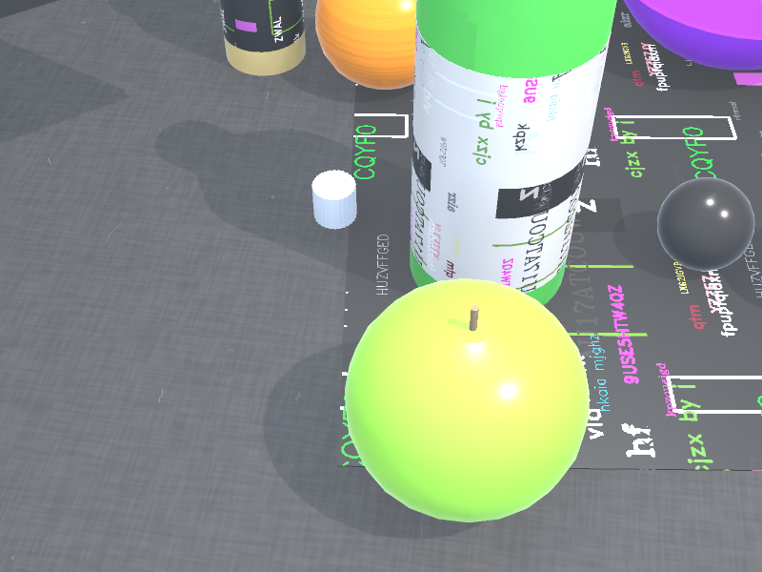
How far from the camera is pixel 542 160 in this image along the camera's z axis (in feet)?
1.193

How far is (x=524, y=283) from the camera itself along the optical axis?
1.356ft

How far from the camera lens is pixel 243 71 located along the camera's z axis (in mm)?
542

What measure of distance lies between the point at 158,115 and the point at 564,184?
233mm

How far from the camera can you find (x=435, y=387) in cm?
31.7

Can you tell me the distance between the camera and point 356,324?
42.7cm

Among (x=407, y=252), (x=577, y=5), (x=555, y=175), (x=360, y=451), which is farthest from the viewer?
(x=407, y=252)

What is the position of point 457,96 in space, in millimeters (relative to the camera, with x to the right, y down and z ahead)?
(26, -64, 348)

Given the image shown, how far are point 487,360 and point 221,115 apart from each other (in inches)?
10.01

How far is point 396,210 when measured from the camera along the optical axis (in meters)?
0.472

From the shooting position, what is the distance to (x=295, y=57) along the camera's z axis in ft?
1.777

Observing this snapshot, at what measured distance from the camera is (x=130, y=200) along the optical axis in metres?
0.478

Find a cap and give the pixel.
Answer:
[334,199]

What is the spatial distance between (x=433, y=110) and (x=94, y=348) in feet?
0.565

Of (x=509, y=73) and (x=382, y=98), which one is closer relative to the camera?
(x=509, y=73)

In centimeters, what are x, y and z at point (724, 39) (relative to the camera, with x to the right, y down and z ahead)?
(16.5, -11.8, 49.1)

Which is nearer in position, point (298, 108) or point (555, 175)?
point (555, 175)

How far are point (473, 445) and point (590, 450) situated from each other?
0.291ft
